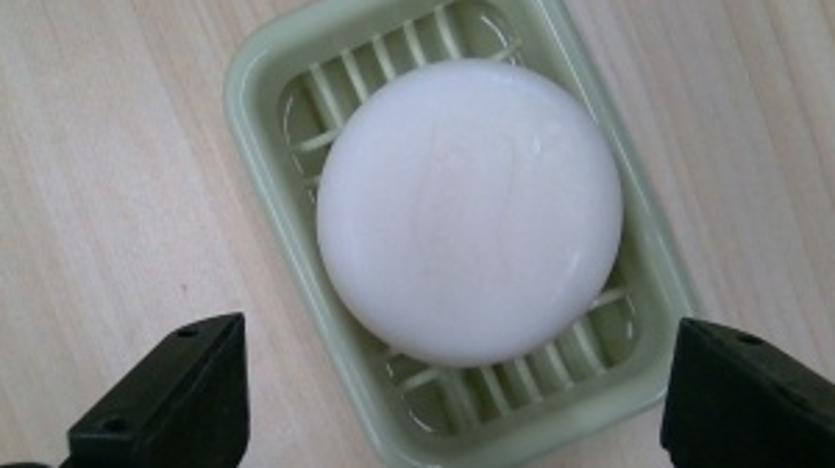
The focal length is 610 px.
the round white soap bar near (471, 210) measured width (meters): 0.063
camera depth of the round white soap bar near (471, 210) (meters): 0.121
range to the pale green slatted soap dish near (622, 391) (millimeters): 145
